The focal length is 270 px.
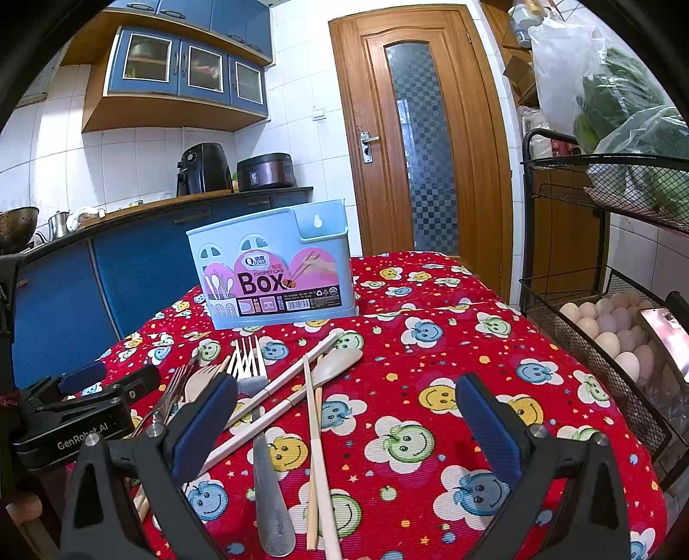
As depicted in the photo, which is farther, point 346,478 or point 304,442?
point 304,442

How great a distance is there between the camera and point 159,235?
0.63 m

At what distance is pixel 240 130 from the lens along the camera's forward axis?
1.44 metres

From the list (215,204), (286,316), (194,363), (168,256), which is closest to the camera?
(194,363)

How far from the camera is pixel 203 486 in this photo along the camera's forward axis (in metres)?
0.11

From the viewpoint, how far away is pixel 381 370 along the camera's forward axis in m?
0.20

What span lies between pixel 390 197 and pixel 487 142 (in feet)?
2.08

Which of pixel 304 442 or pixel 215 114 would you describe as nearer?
pixel 304 442

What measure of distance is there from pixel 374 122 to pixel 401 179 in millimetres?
361

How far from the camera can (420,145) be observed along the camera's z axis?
1185 mm

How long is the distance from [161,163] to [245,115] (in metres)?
0.57

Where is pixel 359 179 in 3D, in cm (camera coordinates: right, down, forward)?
(8.0, -65.8, 135.2)

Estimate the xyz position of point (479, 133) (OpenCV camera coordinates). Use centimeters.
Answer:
(70.3, -86.7, 104.8)

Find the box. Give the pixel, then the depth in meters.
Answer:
(276, 276), 0.276 meters

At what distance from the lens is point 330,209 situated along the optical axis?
303 millimetres

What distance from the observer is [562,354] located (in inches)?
6.42

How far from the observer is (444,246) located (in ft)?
4.49

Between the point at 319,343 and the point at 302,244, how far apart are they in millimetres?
104
